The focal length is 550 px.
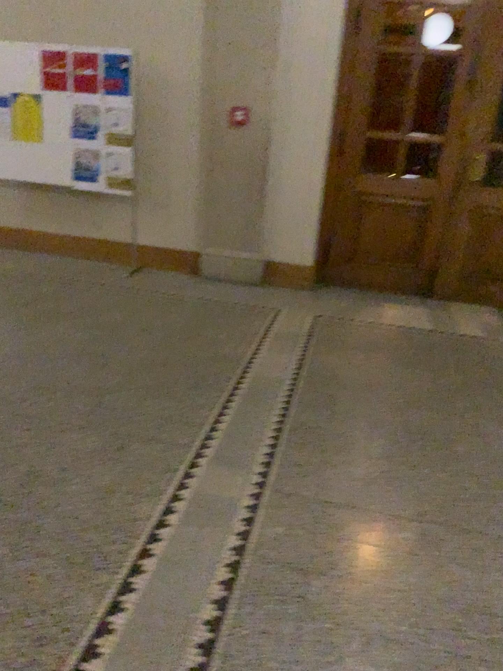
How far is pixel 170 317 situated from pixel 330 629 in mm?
2875

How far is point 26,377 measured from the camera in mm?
3076

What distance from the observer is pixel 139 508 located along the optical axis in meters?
2.14

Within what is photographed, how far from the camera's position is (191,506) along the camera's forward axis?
2.19 m

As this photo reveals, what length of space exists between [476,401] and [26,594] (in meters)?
2.63

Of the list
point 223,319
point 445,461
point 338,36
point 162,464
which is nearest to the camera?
point 162,464

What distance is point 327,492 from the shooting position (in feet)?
7.67

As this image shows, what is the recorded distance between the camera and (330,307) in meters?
4.88

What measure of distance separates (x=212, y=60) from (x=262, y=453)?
3.63 m

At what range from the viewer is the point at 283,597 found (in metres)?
1.79

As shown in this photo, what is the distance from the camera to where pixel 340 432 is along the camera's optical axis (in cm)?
283

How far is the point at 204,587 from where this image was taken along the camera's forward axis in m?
1.80

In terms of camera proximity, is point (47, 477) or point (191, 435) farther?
point (191, 435)

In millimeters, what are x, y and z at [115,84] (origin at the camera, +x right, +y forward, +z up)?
(-1187, 4871, 2144)

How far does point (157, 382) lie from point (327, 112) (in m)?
3.01

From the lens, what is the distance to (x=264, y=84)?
480cm

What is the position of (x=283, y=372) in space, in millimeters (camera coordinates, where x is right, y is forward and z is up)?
(203, 3475, -276)

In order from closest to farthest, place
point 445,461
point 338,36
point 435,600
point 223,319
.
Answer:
point 435,600, point 445,461, point 223,319, point 338,36

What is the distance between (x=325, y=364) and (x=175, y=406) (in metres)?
1.14

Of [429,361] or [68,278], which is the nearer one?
[429,361]

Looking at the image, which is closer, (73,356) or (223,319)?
(73,356)

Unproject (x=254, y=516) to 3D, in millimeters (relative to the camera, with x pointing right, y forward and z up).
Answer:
(14, 2158, -732)

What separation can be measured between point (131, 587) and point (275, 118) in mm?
4178
